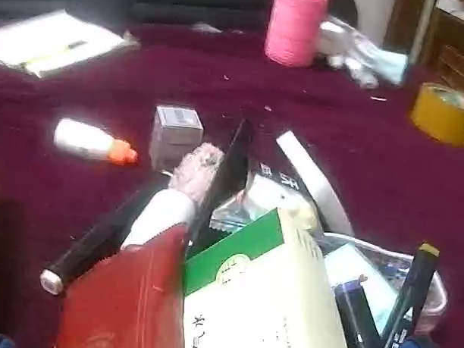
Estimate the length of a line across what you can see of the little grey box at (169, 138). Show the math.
Actual size ≈ 4.3 cm
Opposite edges: (150, 136), (202, 143)
Size in pixels = √((202 − 150)² + (143 − 136)²) = 52 px
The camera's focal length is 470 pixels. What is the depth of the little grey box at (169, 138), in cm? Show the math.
Distance from the camera = focal length × actual size ÷ size in pixels = 470 × 4.3 ÷ 52 = 38.9 cm
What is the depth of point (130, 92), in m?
0.520
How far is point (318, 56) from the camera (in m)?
0.730
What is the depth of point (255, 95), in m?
0.566
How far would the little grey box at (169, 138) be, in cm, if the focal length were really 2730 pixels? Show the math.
Distance from the camera = focal length × actual size ÷ size in pixels = 2730 × 4.3 ÷ 52 = 225.8 cm
